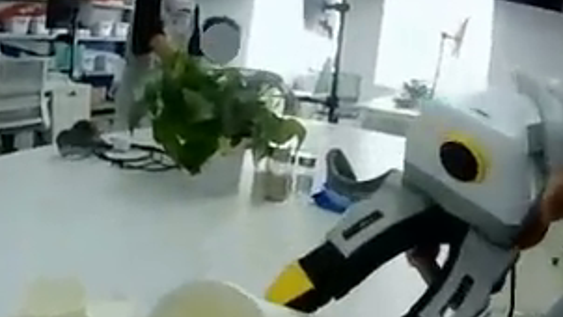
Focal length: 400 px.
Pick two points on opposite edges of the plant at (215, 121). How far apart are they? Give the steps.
True size: about 31.1 cm
Edge pixels: (145, 86), (268, 148)
Size in pixels = sqrt((268 - 145)^2 + (148 - 86)^2) = 138 px
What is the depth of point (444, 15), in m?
5.05
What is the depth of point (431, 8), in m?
5.12
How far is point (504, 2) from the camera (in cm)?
473.5
